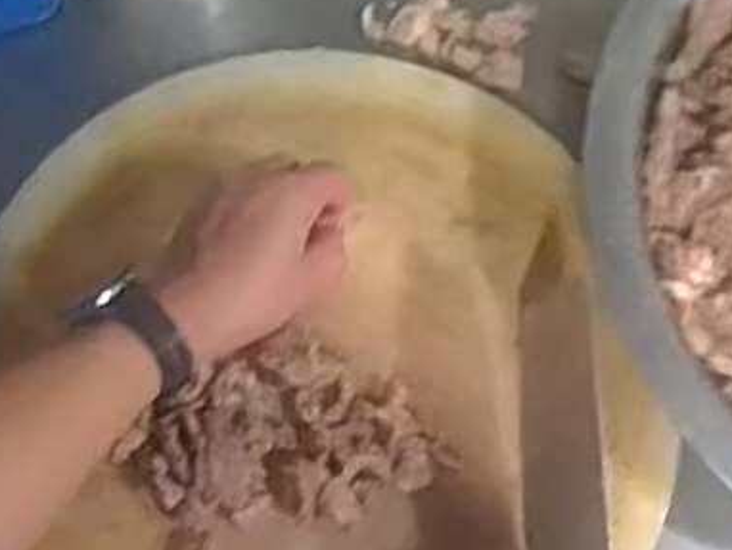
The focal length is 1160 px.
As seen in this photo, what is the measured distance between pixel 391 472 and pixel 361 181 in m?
0.188

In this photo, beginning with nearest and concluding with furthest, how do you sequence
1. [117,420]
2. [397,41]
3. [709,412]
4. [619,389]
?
[117,420] < [709,412] < [619,389] < [397,41]

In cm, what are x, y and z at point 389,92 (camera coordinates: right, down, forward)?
(1.4, -11.1, 71.7)

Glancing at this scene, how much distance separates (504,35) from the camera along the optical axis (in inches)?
30.71

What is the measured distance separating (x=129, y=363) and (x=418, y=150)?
0.263 meters

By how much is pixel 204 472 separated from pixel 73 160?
204 mm

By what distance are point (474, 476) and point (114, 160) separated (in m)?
0.280

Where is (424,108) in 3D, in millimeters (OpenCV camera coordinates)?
(34, -100, 709)

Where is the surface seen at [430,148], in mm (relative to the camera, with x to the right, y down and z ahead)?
(37, -76, 711)

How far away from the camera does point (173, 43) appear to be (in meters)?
0.837

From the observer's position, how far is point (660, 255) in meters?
0.648

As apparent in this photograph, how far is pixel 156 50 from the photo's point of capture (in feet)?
2.759

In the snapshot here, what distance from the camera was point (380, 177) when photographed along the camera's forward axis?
72.4cm

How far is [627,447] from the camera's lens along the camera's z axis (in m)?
0.660

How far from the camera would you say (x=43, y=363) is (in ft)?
1.645

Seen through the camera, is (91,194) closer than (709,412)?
No

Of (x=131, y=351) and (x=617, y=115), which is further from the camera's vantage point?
(x=617, y=115)

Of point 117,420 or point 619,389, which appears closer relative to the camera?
point 117,420

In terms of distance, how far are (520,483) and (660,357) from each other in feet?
0.361

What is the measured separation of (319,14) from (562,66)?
0.172m

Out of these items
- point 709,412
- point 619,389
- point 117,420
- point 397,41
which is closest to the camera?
point 117,420

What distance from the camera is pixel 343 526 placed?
64.0cm

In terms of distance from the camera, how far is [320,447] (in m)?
0.639
